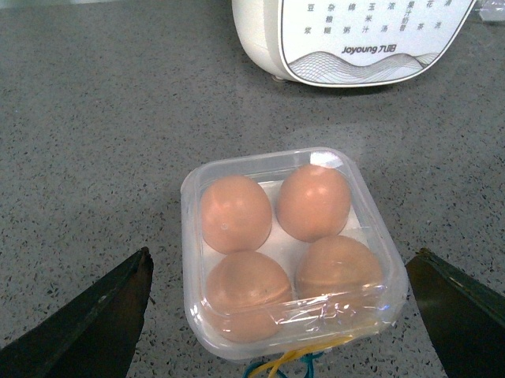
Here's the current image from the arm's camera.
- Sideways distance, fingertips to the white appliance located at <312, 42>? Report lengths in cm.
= right 3.9
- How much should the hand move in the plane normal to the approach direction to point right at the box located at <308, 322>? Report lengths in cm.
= right 1.5, then down 4.6
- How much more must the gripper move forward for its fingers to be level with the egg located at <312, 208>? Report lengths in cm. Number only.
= 5.8
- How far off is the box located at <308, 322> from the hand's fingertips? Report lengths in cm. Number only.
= 5.0
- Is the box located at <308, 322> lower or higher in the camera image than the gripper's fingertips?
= lower
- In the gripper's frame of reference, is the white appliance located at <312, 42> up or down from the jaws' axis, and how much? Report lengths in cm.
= up 4.9
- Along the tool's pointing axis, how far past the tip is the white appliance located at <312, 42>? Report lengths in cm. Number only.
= 19.5
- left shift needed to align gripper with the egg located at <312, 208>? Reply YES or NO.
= NO
